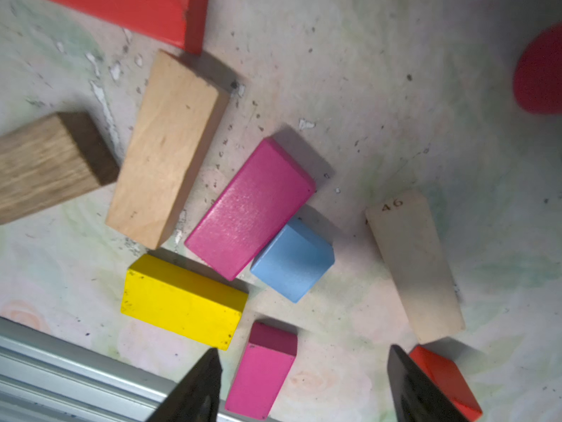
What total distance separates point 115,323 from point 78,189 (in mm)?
89

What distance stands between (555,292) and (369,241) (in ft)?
0.350

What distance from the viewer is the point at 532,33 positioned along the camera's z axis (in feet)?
0.277

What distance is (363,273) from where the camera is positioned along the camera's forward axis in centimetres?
12.5

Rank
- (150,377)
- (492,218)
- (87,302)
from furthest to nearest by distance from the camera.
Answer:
1. (150,377)
2. (87,302)
3. (492,218)

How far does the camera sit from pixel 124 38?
0.101 metres

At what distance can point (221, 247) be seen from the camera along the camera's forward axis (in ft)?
0.365

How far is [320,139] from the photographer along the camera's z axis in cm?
10.5

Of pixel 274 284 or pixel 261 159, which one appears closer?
pixel 261 159

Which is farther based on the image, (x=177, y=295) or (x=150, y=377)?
(x=150, y=377)

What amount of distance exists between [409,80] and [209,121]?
8.0cm

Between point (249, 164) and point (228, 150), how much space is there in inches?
0.78

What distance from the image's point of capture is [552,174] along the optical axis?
0.324ft

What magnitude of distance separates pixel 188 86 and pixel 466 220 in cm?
13.3

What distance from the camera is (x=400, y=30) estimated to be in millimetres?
89

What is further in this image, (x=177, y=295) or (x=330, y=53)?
(x=177, y=295)

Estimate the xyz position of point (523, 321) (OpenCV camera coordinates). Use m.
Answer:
(0.139, 0.059, 0.125)

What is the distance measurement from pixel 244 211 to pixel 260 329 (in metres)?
0.074

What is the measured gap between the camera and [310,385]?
159 millimetres

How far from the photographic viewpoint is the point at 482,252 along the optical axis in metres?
0.114

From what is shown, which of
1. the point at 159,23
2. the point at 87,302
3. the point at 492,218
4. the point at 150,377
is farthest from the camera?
the point at 150,377

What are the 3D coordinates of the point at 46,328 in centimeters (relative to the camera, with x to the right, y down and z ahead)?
(-15.0, 7.1, 16.3)

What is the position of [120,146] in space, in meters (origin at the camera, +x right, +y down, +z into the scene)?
(-0.073, -0.027, 0.117)
